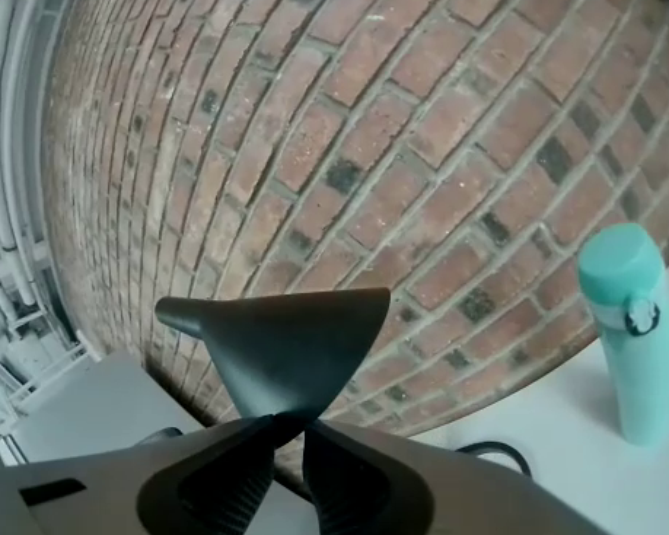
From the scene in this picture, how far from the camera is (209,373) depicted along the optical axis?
49.4cm

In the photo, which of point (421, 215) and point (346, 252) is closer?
point (421, 215)

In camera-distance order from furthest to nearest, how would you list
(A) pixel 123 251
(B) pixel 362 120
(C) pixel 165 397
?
(C) pixel 165 397, (A) pixel 123 251, (B) pixel 362 120

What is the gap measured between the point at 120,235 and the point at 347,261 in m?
0.58

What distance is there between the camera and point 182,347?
49.0 centimetres

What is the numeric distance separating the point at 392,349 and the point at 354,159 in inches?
10.35

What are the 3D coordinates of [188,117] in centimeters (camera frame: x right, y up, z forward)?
(-21.8, 25.3, 28.1)

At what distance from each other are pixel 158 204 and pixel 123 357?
55.6 centimetres

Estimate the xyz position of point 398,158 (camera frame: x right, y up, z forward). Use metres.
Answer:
(0.074, 0.124, 0.245)

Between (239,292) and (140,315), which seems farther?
(140,315)

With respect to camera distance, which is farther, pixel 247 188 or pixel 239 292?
pixel 239 292

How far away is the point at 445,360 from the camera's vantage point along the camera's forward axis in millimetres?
299

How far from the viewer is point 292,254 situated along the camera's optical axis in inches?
12.46

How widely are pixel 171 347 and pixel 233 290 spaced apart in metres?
0.38

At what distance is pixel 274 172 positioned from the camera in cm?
28.5

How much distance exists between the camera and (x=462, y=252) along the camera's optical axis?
0.26 meters

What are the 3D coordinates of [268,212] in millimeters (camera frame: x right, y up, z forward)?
(-91, 81, 305)

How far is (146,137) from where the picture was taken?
0.31 metres

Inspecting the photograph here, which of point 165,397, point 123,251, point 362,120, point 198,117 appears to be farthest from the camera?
point 165,397

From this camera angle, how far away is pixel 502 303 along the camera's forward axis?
0.840 feet

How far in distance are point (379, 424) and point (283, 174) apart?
0.47m

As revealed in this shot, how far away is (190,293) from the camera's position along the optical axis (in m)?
0.41

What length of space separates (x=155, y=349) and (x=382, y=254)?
756 mm
